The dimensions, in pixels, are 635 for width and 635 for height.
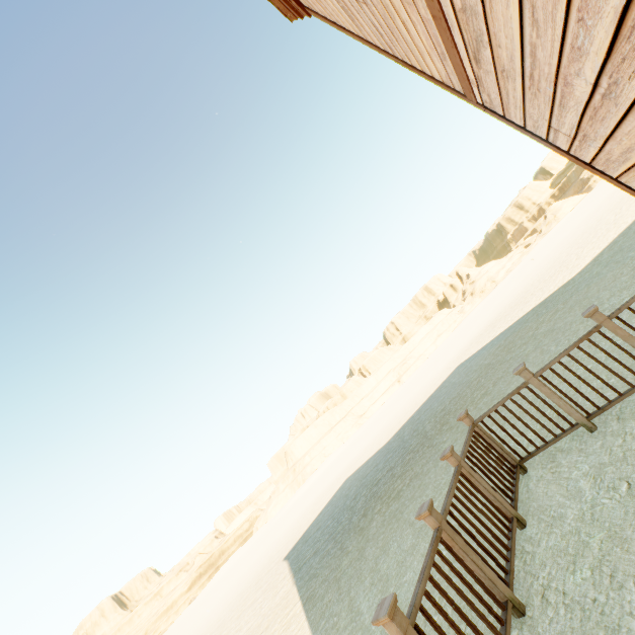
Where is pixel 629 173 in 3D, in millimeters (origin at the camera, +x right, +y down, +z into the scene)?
(2901, -1334, 3018)

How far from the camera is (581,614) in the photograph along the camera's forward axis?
2.29m

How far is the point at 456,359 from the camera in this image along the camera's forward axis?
24.9 meters

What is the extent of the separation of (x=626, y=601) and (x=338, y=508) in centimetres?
1376

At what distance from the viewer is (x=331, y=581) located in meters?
7.22

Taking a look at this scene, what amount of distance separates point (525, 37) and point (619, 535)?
3.64 m

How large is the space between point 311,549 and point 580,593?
1180 centimetres

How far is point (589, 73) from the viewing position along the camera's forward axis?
1979mm

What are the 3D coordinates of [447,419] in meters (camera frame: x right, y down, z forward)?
(4.28, 3.38, 10.70)

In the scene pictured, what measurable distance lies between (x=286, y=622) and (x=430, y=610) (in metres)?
5.82

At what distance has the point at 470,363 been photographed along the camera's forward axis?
16821mm

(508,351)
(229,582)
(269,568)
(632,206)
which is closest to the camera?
(508,351)

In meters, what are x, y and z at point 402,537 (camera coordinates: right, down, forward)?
(1.56, 4.03, 5.96)

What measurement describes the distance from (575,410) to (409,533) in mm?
3674

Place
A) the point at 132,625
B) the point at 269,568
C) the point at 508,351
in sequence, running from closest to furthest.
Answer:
the point at 508,351
the point at 269,568
the point at 132,625

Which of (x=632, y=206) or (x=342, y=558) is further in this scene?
(x=632, y=206)

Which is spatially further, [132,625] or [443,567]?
[132,625]

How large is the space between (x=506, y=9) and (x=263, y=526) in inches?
3446

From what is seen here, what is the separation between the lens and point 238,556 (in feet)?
216

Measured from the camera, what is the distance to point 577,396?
4.80m

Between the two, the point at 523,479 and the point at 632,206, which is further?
the point at 632,206

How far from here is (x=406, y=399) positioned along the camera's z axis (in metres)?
34.2

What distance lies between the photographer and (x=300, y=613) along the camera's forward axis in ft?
23.8
